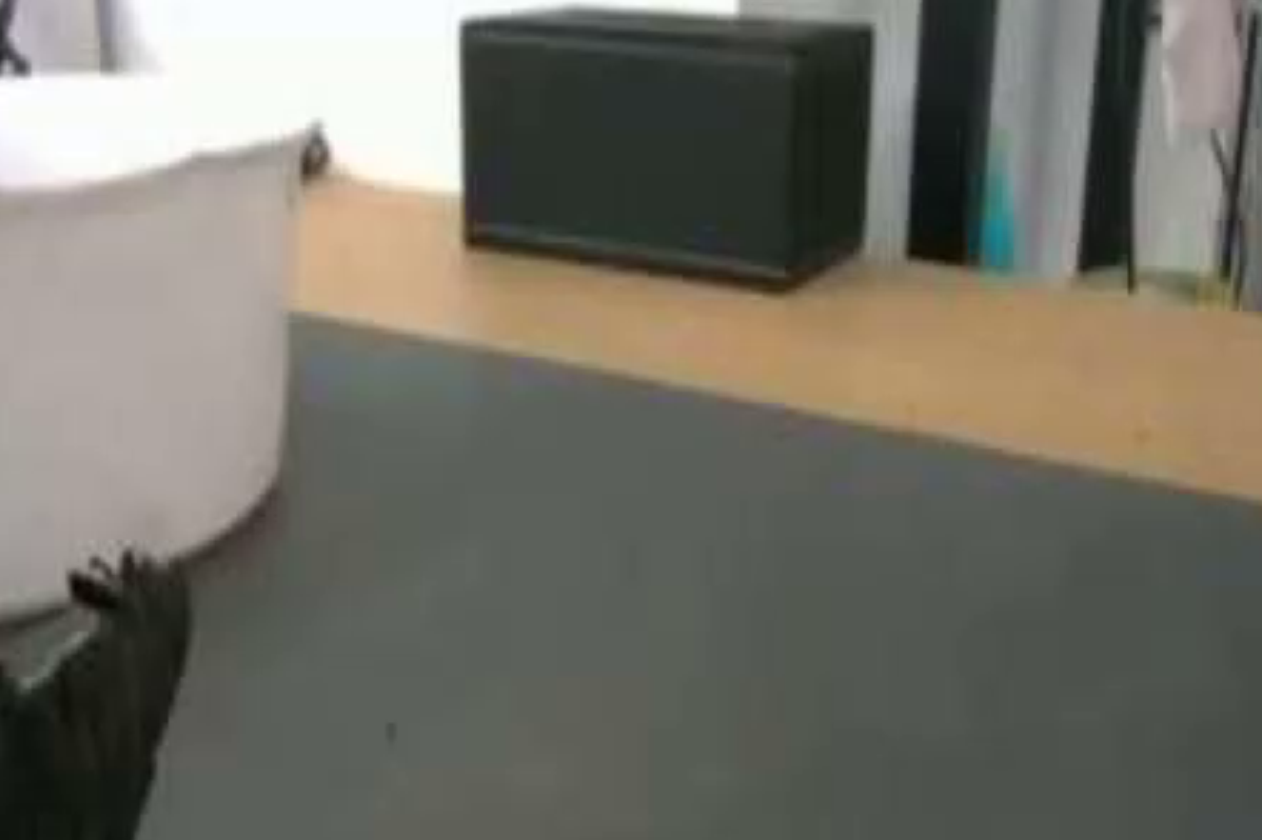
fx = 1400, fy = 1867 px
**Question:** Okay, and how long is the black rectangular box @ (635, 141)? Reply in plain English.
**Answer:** The real-world length of the black rectangular box @ (635, 141) comes to approximately 226 millimetres.

